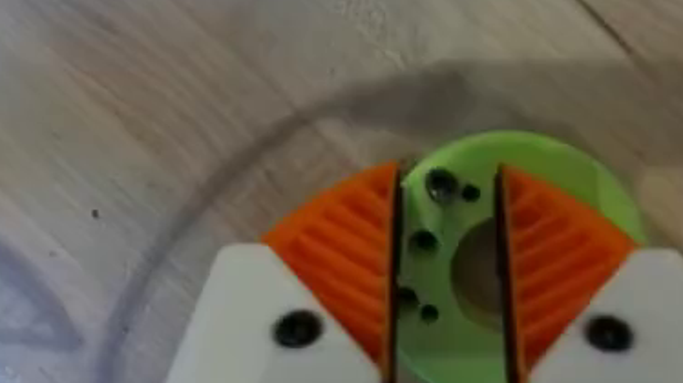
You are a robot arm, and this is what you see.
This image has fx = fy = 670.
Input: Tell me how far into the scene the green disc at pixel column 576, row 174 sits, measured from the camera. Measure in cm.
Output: 19.4 cm or so.
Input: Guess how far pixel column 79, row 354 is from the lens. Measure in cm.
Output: Approximately 25.2 cm.
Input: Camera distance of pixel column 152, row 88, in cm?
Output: Estimated at 23.6 cm.
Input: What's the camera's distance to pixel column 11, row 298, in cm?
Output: Pixel column 11, row 298 sits about 25.3 cm away.
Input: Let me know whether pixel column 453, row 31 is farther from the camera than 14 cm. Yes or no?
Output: Yes
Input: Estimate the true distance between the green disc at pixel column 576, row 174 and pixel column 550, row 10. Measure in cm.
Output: approx 5.7 cm
